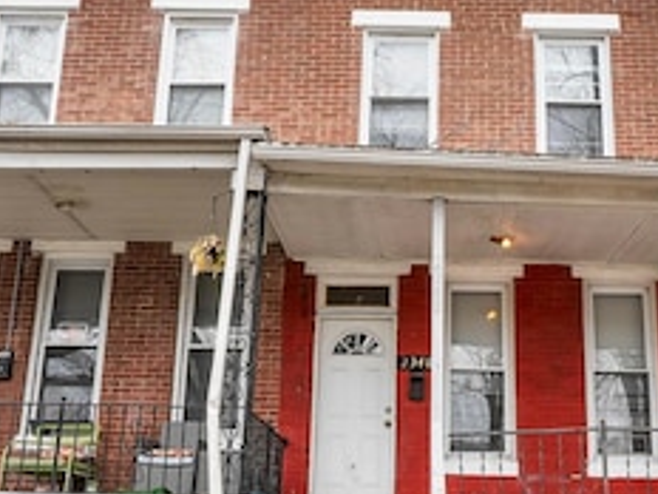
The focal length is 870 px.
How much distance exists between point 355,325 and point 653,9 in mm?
5067

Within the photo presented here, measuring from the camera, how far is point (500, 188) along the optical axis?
734cm

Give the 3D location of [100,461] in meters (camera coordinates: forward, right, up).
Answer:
(9.03, -2.21, -2.16)

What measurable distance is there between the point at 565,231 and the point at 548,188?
1.04 m

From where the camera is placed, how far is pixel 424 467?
8.68 meters

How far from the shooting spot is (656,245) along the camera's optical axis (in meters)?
8.35

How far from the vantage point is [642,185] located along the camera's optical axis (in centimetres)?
722

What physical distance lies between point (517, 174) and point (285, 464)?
3760mm

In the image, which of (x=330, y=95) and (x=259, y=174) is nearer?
(x=259, y=174)

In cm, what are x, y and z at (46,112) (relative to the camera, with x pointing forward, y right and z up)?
(1045, -301, 144)

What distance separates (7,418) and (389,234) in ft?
14.2

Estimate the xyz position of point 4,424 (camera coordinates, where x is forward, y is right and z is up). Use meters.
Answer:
(9.33, -3.20, -1.83)

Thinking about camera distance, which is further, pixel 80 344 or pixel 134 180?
pixel 80 344

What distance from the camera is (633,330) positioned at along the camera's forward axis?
8978 millimetres

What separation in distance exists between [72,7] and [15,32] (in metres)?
0.72

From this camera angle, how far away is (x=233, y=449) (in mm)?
6798

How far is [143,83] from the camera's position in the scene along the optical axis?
34.1 ft

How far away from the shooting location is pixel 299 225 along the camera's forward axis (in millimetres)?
8552

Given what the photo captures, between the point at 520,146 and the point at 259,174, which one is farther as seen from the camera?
the point at 520,146

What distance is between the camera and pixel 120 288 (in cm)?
969

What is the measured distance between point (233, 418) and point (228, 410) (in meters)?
0.26
